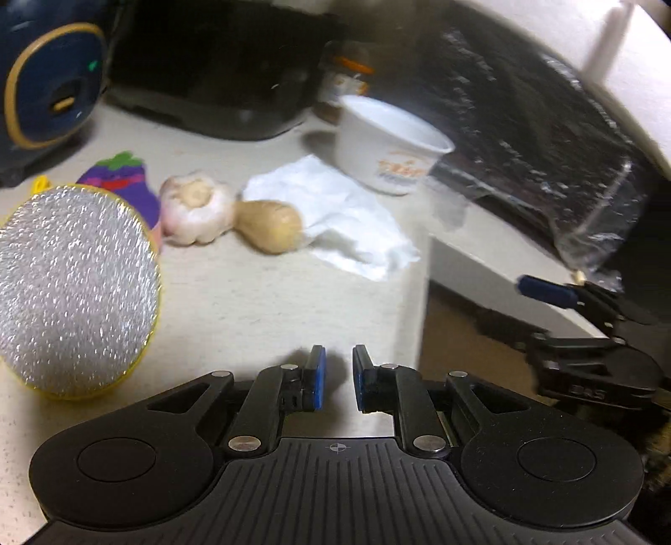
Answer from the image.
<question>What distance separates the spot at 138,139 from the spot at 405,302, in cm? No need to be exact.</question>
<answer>33 cm</answer>
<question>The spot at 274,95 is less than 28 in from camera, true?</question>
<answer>yes</answer>
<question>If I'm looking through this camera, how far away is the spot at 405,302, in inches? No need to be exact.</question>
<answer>9 in</answer>
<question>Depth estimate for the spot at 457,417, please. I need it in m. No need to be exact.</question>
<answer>0.08 m</answer>
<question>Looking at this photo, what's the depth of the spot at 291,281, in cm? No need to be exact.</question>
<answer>21 cm</answer>
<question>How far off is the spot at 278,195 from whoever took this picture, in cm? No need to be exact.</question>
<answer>26 cm</answer>
